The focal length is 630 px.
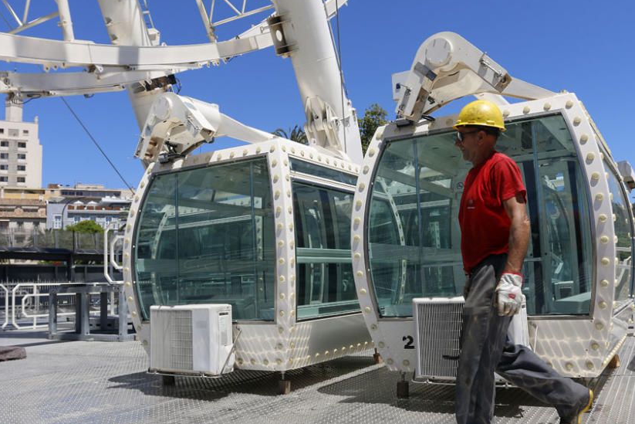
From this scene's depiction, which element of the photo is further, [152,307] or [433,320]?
[152,307]

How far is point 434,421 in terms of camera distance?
4734 mm

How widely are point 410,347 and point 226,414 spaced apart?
1.69m

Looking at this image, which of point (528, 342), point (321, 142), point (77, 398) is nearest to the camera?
point (528, 342)

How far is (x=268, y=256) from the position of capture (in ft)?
20.6

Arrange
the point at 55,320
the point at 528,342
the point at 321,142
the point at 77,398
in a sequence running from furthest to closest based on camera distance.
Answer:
the point at 55,320 > the point at 321,142 > the point at 77,398 > the point at 528,342

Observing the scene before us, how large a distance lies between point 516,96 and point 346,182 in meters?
2.48

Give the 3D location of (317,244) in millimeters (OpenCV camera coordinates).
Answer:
(1, 347, 6718)

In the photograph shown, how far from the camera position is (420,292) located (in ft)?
18.2

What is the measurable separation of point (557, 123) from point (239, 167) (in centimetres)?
317

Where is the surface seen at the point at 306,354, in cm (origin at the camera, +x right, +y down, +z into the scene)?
(-11, 146, 639)

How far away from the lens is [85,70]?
39.9 feet

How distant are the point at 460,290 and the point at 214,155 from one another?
3.00 meters

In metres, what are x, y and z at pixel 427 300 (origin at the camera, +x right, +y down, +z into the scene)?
(0.91, 0.74, 5.19)

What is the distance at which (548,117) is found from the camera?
513 cm

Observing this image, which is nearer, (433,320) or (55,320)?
(433,320)

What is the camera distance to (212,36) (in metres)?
13.1

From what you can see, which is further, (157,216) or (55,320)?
(55,320)

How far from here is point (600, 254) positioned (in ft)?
15.6

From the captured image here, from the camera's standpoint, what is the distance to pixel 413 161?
5781 millimetres

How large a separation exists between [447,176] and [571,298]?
1.52 meters

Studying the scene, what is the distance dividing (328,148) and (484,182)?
552cm

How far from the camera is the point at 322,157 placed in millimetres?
7080
